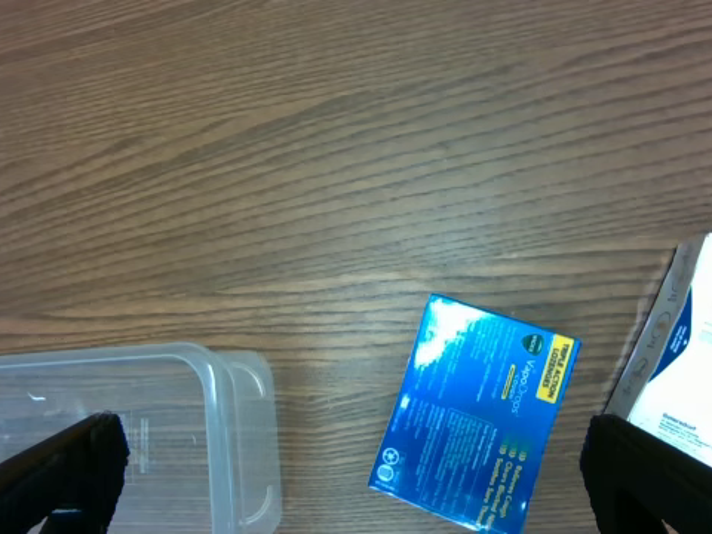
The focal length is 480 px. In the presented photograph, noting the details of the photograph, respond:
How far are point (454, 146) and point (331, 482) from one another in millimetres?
223

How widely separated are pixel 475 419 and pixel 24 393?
0.313m

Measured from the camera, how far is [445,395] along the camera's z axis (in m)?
0.259

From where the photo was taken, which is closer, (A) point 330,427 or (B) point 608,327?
(B) point 608,327

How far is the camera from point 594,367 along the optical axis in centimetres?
27.5

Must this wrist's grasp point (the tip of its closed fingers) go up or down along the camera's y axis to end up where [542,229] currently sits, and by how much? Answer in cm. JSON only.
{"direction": "up", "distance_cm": 5.7}

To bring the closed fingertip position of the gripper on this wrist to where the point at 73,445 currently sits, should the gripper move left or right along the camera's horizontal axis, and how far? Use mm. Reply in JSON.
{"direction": "left", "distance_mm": 45}

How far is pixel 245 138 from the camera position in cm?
33.1

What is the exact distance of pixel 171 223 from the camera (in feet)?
1.097

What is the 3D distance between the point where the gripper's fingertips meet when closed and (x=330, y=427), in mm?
214

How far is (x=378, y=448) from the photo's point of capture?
29.2 cm

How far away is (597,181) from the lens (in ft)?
0.940

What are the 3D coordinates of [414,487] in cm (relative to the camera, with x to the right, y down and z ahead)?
(3.1, 11.8, 25.7)

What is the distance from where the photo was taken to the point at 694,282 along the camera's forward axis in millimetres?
237

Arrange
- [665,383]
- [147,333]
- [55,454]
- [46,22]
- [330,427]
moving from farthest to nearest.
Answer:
1. [46,22]
2. [147,333]
3. [330,427]
4. [665,383]
5. [55,454]

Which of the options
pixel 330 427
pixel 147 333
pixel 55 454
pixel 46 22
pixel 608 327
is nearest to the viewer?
pixel 55 454

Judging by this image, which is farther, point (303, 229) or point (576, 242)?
point (303, 229)

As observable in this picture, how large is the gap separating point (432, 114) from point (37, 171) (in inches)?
11.71

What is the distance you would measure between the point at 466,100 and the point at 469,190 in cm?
5.9

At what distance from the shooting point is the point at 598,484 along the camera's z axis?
8.9 cm

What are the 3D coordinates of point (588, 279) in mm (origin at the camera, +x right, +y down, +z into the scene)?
(135, 7, 281)

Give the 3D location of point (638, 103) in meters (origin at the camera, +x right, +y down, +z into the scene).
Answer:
(0.168, -0.098, 0.287)

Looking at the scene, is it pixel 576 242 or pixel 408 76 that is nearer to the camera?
pixel 576 242

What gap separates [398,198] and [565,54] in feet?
0.446

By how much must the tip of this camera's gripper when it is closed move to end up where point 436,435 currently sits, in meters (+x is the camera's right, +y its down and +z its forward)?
(0.045, 0.055, 0.163)

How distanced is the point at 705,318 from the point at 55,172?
0.426 meters

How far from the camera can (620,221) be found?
0.282 m
